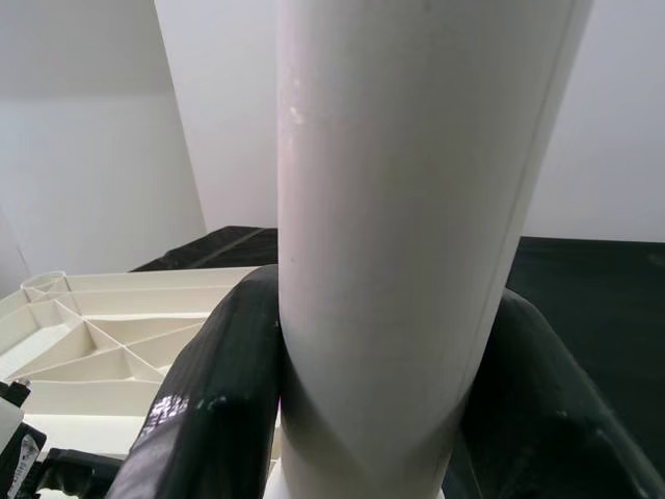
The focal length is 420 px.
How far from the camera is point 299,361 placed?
0.209ft

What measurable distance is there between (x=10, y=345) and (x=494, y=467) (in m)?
0.564

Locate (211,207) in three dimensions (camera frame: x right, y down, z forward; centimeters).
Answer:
(-25.1, -7.6, 86.9)

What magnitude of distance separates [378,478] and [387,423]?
1.2cm

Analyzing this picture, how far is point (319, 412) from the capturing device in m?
0.065

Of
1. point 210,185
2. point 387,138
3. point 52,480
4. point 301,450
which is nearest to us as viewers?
point 387,138

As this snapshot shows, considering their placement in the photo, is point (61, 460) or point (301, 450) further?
point (61, 460)

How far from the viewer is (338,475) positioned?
6.9 centimetres

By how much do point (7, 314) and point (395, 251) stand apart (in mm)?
567

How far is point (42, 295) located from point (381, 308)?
1.872ft

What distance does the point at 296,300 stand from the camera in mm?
61

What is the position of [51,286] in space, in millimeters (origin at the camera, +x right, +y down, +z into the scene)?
(-340, 52, 503)

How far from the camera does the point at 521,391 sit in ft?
0.191

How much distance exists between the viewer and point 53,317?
498 mm

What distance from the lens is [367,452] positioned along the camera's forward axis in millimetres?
66

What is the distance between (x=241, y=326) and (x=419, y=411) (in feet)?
0.096

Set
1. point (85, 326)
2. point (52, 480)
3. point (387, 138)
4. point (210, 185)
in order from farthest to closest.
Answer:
1. point (210, 185)
2. point (85, 326)
3. point (52, 480)
4. point (387, 138)

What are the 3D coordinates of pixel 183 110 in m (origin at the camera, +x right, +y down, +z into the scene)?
(-0.295, -0.264, 0.826)

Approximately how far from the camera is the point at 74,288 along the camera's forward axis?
19.80 inches

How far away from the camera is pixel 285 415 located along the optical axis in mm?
73

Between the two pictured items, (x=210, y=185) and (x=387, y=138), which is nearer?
(x=387, y=138)

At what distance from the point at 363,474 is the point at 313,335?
2.7cm

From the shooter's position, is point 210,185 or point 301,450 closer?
point 301,450
